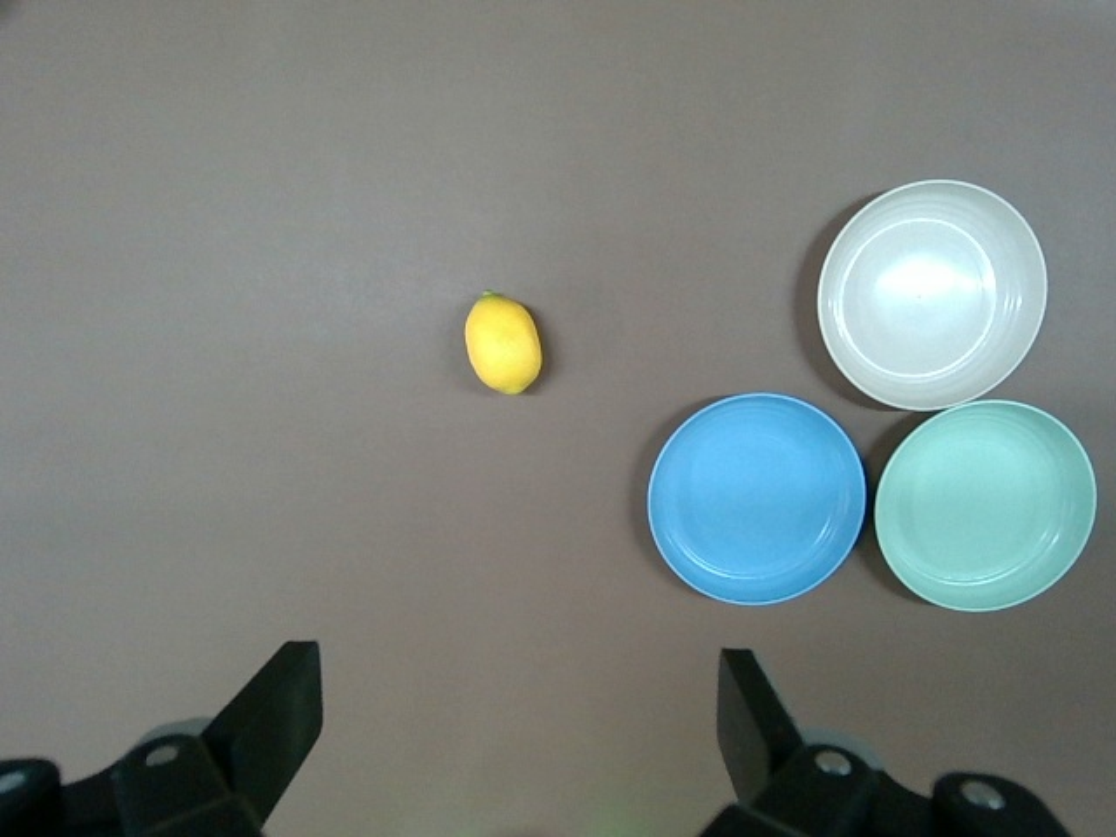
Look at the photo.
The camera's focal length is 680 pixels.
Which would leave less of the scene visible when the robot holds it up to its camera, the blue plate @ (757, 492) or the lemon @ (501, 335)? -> The blue plate.
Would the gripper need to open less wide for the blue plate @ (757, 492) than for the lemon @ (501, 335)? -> No.
